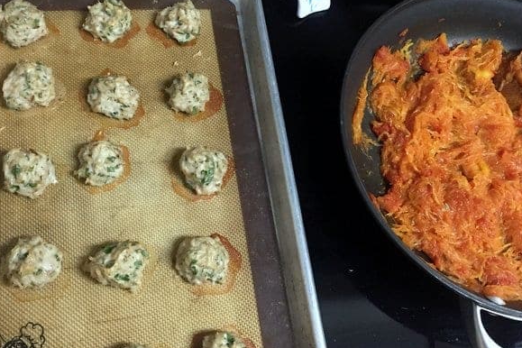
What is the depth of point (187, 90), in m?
0.56
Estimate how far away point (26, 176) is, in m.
0.51
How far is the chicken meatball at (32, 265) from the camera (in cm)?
48.2
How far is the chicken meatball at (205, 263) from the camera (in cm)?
50.6
